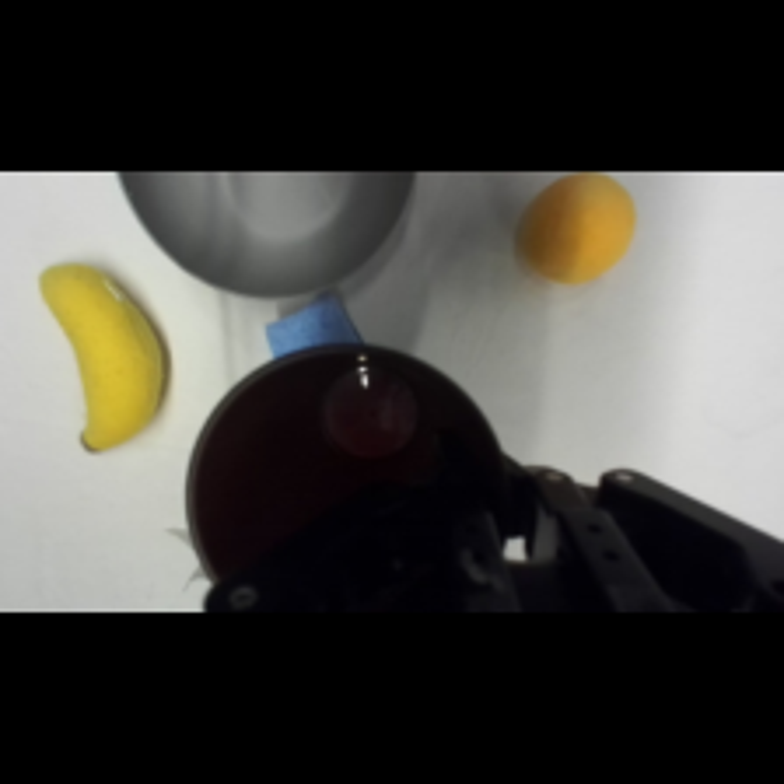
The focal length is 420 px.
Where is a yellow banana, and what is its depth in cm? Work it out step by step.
Position in the image: (110, 355)
Opposite edges: (88, 264), (135, 436)
Size in the image = sqrt((135 - 88)^2 + (436 - 264)^2) = 178 px
Real size: about 12.7 cm
Depth = focal length * real size / size in the image = 420 * 12.7 / 178 = 30.0 cm
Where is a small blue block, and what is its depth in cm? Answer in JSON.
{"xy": [316, 327], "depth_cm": 27.9}
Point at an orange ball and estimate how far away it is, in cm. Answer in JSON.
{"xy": [575, 229], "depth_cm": 25.8}
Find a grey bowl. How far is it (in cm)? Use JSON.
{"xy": [264, 229], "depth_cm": 30.2}
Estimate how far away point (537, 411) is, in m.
0.338
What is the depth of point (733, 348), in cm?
32.3
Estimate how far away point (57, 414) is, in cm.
34.7
